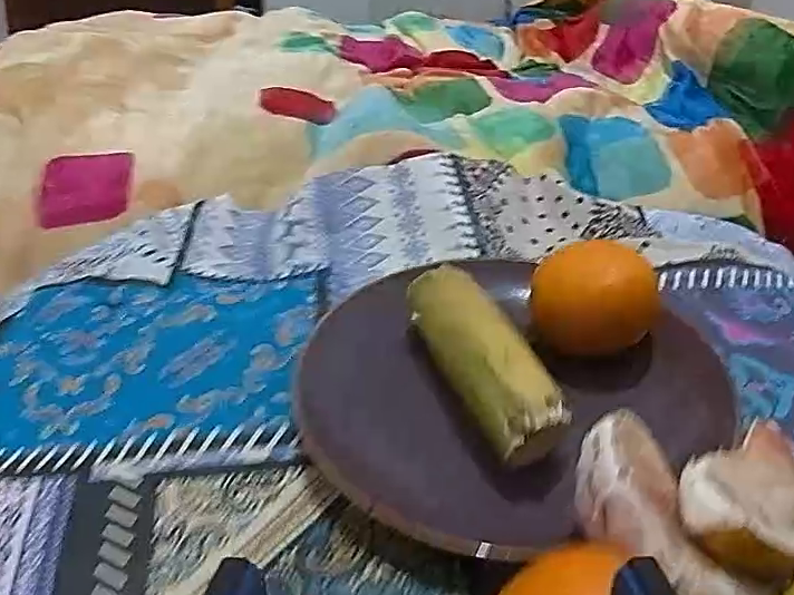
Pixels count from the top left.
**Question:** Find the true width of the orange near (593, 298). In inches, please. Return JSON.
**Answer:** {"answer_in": 2.4}

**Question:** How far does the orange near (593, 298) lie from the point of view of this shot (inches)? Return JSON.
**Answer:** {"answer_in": 11.9}

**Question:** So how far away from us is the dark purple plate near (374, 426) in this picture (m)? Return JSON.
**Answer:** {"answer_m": 0.287}

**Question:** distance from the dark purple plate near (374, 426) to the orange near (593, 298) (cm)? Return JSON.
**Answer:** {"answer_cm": 11.3}

